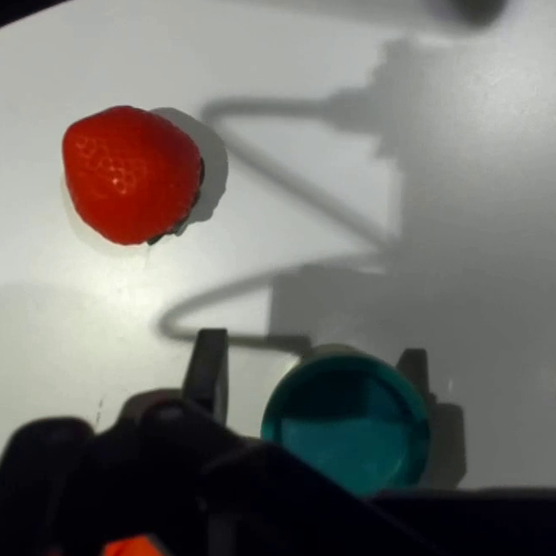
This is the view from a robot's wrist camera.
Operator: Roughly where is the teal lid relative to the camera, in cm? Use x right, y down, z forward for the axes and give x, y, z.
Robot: (2.0, 4.4, 19.0)
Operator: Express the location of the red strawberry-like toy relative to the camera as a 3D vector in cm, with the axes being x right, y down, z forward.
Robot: (-4.5, -3.0, 19.3)
